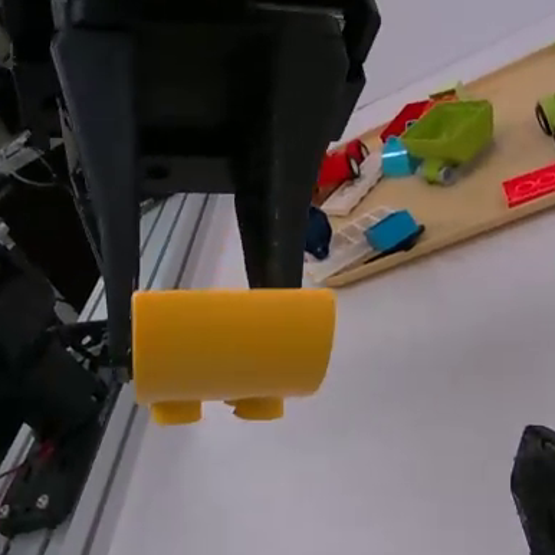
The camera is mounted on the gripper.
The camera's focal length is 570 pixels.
planar fingertip move to the block at column 232, row 344: Left: 0.1 cm, up: 2.3 cm.
range to the block at column 232, row 344: 8.7 cm.
